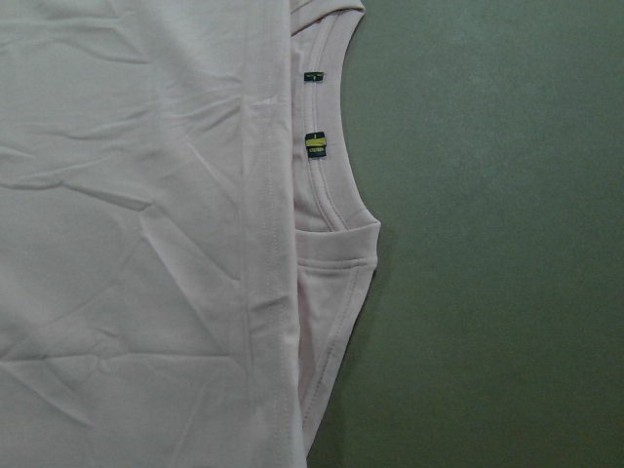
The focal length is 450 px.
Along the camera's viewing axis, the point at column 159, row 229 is 11 inches out.
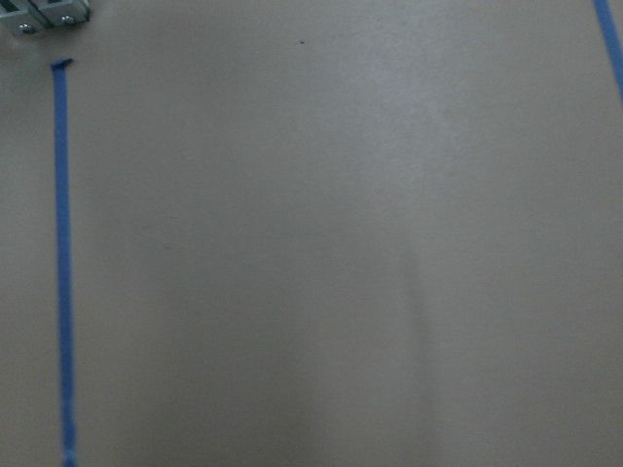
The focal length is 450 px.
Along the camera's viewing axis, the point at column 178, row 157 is 13 inches out.
